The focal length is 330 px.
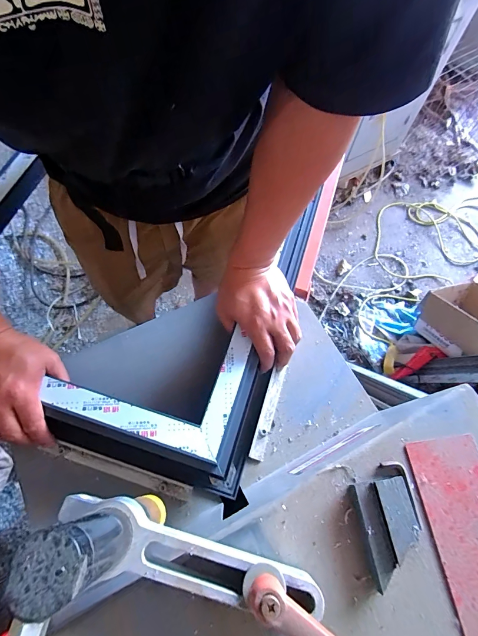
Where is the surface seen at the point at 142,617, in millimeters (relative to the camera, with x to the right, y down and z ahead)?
(-71, 219, 241)

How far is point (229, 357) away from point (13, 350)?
274 millimetres

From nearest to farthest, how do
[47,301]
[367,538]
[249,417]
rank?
1. [367,538]
2. [249,417]
3. [47,301]

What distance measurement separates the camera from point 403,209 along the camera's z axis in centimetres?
163.6

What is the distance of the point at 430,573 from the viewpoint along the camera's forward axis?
0.848 feet

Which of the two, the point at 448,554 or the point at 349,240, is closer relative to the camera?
the point at 448,554

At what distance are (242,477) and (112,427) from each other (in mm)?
190

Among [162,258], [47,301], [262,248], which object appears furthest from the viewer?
[47,301]

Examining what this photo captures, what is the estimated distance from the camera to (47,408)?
1.411 feet

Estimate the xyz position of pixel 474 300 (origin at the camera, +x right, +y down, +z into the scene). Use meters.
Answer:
(0.920, -0.070, 1.292)

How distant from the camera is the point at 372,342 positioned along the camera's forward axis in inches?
53.48

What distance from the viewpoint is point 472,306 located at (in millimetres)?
1278

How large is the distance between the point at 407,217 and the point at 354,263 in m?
0.387

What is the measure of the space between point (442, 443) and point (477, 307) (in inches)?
48.36

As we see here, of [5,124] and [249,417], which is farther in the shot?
[249,417]

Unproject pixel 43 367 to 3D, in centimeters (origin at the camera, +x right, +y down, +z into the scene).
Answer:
(-25.7, 6.5, 43.5)

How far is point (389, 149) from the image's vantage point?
165.5 cm

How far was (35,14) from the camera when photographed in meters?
0.180

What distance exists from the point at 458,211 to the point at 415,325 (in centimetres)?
76.9

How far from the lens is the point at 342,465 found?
0.287m

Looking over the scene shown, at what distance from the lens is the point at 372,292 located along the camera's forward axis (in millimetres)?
1468

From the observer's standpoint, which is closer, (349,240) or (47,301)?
(47,301)

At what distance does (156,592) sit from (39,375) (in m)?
0.297
